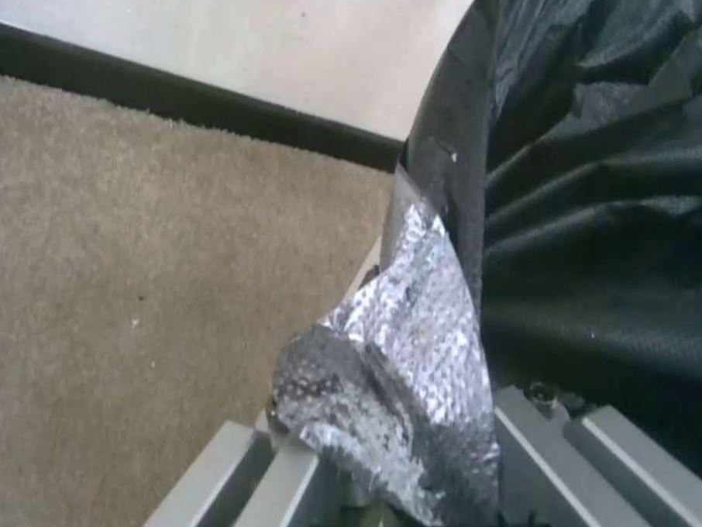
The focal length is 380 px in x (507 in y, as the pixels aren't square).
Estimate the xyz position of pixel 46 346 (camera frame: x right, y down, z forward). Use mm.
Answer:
(-301, 62, 379)

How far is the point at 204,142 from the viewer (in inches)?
20.70

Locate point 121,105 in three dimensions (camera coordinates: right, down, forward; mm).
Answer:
(-293, -152, 488)

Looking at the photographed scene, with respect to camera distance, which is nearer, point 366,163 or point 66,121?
point 66,121

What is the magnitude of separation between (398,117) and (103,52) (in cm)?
39.0

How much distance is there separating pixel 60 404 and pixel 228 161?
0.287 m

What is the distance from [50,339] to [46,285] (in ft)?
0.147

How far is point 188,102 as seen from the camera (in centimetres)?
50.3

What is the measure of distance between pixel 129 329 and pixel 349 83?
0.359m

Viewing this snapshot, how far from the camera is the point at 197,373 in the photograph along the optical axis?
1.412 ft

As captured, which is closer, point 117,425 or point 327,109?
point 117,425

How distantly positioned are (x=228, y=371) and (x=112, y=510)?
5.63 inches

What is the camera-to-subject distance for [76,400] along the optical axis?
1.232ft

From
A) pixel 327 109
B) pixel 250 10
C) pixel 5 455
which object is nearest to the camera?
pixel 5 455

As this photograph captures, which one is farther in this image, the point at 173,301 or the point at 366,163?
the point at 366,163

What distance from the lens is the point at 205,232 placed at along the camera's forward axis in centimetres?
48.7

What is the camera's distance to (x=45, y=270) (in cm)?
39.9

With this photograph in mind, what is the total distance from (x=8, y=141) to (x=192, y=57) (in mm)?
209

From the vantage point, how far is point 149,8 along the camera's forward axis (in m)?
0.417

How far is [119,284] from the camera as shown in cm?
42.5

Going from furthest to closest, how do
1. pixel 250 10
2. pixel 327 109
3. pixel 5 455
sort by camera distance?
pixel 327 109 → pixel 250 10 → pixel 5 455

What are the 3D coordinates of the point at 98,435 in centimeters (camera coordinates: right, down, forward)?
(-24.7, 12.6, 37.4)

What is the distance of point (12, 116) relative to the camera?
1.415 ft
